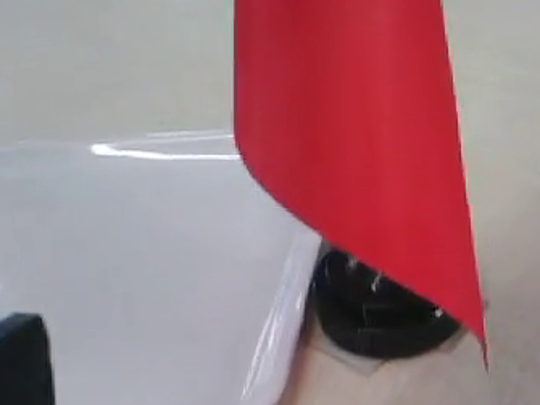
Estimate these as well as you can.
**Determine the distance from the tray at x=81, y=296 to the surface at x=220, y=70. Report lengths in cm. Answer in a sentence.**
Measured point to point, the tray at x=81, y=296 and the surface at x=220, y=70 are 22.6 cm apart.

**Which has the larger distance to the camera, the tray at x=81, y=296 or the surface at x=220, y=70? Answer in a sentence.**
When the tray at x=81, y=296 and the surface at x=220, y=70 are compared by camera distance, the farther is the surface at x=220, y=70.

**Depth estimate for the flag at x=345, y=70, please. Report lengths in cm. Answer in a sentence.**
The distance from the camera to the flag at x=345, y=70 is 18.8 cm.

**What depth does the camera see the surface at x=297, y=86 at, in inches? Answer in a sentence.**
The estimated depth of the surface at x=297, y=86 from the camera is 7.5 in.

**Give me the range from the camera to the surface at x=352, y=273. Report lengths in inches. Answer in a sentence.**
The surface at x=352, y=273 is at a depth of 12.8 in.

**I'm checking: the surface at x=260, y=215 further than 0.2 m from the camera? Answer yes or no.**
yes

